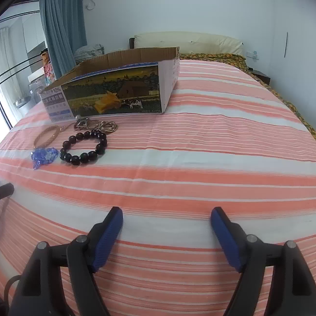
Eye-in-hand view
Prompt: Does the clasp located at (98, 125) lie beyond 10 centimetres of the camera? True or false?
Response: True.

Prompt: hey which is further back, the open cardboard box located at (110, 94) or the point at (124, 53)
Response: point at (124, 53)

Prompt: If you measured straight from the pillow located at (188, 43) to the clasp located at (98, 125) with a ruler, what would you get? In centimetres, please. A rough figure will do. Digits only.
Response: 222

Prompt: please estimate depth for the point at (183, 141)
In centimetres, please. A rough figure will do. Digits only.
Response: 18

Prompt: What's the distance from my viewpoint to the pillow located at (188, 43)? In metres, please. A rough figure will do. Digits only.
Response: 1.66

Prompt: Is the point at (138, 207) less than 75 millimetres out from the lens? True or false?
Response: False.

